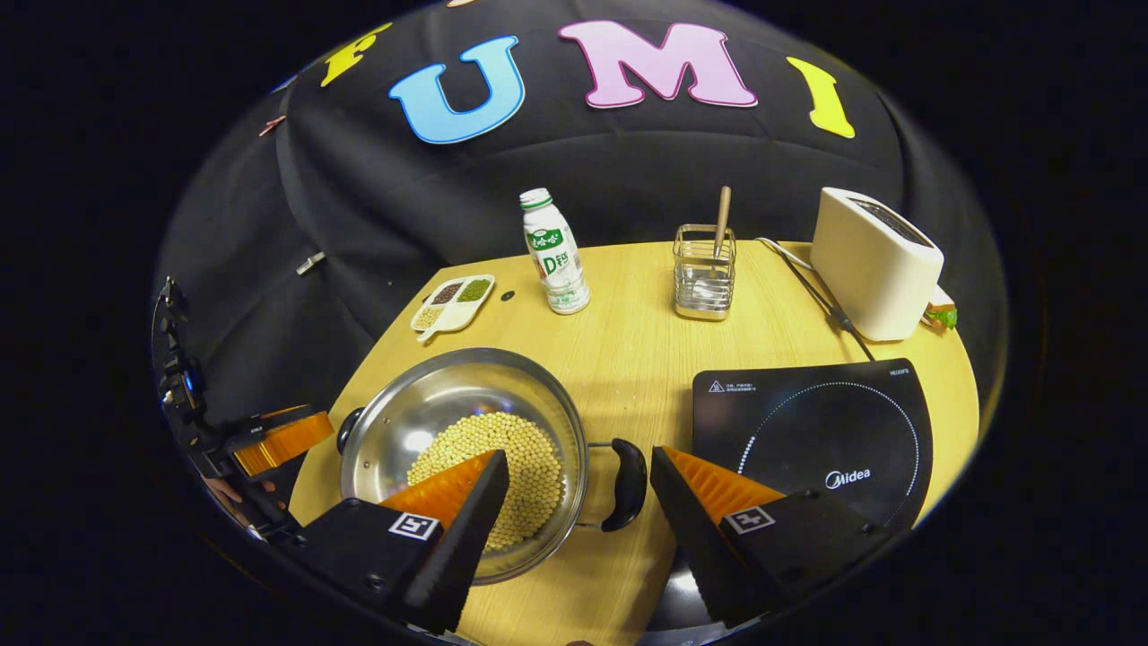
The white bottle @ <554, 252> — how wide is it in reality (millimetres)?
Answer: ~62 millimetres
Which is the closer of the two, the pot @ <430, 403> or the white bottle @ <554, 252>?
Answer: the pot
how far apart the white bottle @ <554, 252> and the wooden stick @ <724, 212>
(in millimetres)
Answer: ~247 millimetres
what's the real distance the black induction cooktop @ <807, 423> to the pot @ <430, 403>
(in millimetres)
Answer: ~390 millimetres
Need the farther of the black induction cooktop @ <807, 423> and the wooden stick @ <724, 212> from the camera.
Answer: the wooden stick
